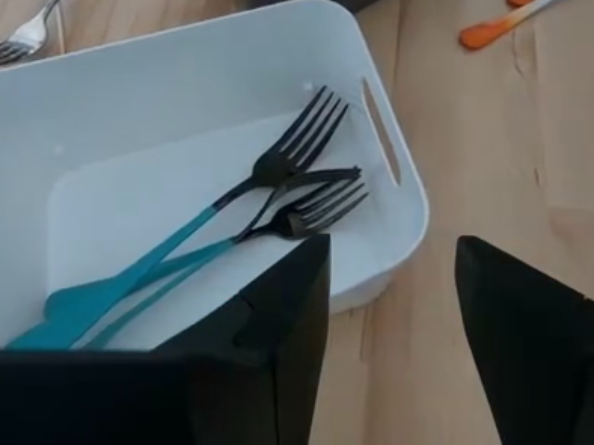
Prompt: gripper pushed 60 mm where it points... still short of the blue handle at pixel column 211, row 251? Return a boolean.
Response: true

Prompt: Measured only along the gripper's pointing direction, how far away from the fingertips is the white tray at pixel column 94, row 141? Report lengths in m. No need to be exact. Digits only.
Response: 0.16

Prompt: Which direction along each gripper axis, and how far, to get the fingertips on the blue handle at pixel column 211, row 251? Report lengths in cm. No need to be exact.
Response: 9 to the left, 7 down, 13 forward

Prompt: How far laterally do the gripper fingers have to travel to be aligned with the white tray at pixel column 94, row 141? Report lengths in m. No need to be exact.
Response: 0.16 to the left

